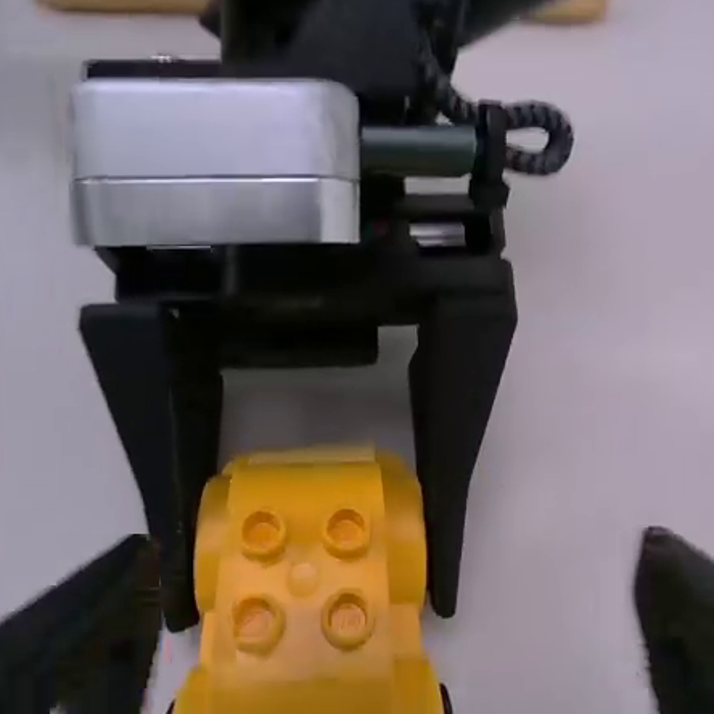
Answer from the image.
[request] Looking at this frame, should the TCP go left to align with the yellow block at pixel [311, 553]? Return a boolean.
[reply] True
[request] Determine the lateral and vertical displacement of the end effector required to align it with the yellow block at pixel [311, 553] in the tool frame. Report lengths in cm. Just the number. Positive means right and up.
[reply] [-1.7, -2.0]
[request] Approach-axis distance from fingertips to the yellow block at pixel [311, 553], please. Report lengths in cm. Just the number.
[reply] 2.3
